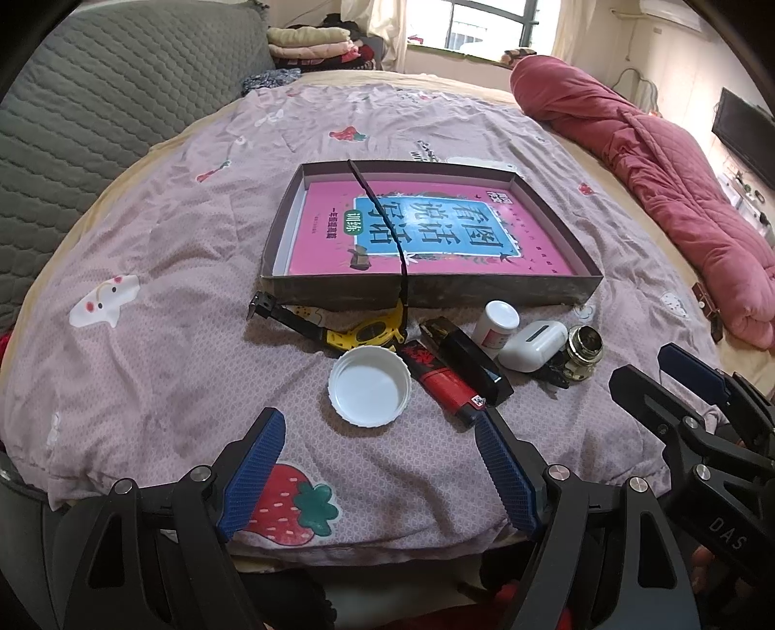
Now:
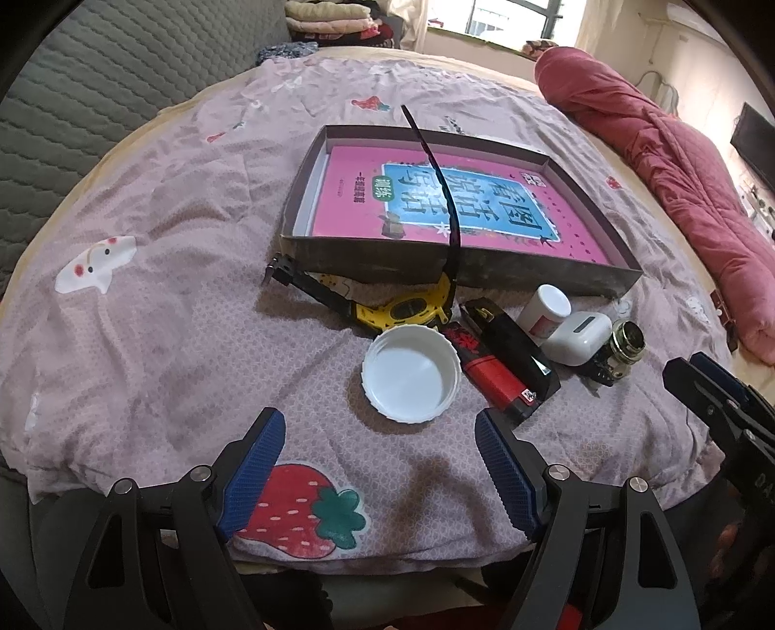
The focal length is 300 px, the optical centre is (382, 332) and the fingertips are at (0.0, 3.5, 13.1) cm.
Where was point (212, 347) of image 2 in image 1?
[209, 370]
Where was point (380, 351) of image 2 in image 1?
[345, 368]
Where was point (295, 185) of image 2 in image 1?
[274, 226]
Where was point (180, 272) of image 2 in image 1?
[180, 308]
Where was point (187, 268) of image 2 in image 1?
[185, 304]
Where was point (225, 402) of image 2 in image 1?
[221, 415]
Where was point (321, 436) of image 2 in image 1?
[299, 440]
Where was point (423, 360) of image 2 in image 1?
[381, 374]
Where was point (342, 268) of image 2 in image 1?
[315, 300]
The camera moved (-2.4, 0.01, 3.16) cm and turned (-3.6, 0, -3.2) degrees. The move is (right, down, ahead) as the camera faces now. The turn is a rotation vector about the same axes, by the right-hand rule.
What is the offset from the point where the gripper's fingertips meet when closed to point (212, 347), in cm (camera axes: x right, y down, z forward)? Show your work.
Same point in image 1: (209, 370)
Lens distortion: too large to triangulate
Depth by eye: about 15.3 cm
Right of the camera: about -9.8 cm
Down from the camera: about 0.9 cm
From the fingertips = (right, down, depth) - fingertips = (-9.8, 0.9, 15.3) - (0.0, 3.5, 13.1) = (-9.8, -2.6, 2.2) cm
Is that point where the fingertips would close? no
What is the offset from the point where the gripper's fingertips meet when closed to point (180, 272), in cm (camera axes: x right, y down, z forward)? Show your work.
Same point in image 1: (180, 308)
Lens distortion: too large to triangulate
Depth by eye: about 17.9 cm
Right of the camera: about -14.7 cm
Down from the camera: about -4.4 cm
From the fingertips = (right, down, depth) - fingertips = (-14.7, -4.4, 17.9) - (0.0, 3.5, 13.1) = (-14.7, -7.9, 4.8) cm
Is that point where the fingertips would close? no
